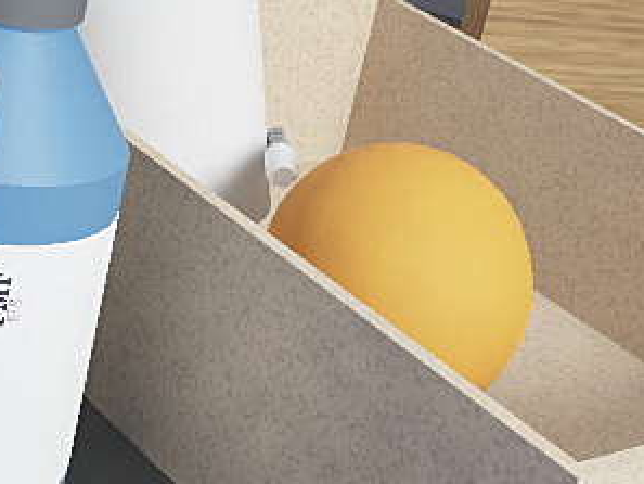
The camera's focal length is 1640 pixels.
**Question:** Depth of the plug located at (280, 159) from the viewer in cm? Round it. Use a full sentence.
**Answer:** The z-distance from the camera to the plug located at (280, 159) is 49 centimetres.

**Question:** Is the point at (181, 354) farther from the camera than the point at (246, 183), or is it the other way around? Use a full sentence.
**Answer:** Depth comparison of the point at (181, 354) and the point at (246, 183): the farther is the point at (246, 183).

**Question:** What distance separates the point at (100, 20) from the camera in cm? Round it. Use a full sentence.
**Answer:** The point at (100, 20) sits 48 centimetres from the camera.

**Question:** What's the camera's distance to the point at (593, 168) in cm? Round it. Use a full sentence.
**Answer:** The z-distance from the camera to the point at (593, 168) is 57 centimetres.

